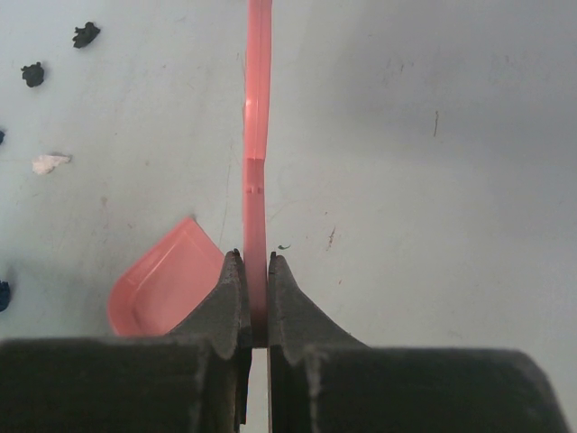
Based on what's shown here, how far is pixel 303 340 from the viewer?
7.4cm

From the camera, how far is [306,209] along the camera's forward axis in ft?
1.224

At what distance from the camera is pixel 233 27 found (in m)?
0.471

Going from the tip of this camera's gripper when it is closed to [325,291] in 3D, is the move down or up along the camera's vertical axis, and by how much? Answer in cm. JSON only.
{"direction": "down", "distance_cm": 4.9}

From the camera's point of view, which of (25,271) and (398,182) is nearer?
(398,182)

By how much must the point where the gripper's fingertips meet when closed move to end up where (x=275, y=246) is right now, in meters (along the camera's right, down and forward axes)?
(-0.002, 0.012, 0.222)

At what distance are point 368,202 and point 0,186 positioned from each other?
20.15 inches

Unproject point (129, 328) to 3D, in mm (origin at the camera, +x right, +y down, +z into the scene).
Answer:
(-164, 116, 390)

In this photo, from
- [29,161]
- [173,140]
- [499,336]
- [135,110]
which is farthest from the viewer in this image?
[29,161]

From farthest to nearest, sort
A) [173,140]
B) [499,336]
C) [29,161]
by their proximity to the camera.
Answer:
[29,161] → [173,140] → [499,336]

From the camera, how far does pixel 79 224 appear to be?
457 mm

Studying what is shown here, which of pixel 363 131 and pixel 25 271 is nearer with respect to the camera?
pixel 363 131

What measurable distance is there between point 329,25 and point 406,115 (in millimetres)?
143

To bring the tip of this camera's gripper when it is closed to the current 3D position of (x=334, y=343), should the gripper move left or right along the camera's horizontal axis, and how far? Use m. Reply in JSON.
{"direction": "right", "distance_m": 0.019}

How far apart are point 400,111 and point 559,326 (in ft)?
0.706

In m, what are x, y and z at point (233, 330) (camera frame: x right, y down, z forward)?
(-0.011, 0.023, 0.079)

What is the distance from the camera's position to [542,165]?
1.055 feet

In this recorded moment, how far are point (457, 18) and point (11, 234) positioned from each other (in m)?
0.582

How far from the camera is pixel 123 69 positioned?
51.1 centimetres

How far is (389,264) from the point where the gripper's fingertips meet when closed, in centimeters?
21.1

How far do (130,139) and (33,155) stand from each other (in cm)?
16.9

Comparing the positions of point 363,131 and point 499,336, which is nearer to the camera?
point 499,336

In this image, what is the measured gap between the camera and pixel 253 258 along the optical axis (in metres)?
0.147

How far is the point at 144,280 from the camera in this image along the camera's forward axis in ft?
1.329

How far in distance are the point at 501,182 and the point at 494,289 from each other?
8.7cm

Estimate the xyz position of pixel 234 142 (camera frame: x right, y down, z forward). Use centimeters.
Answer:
(-5.9, -8.0, 42.0)

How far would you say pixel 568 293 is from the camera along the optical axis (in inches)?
11.47
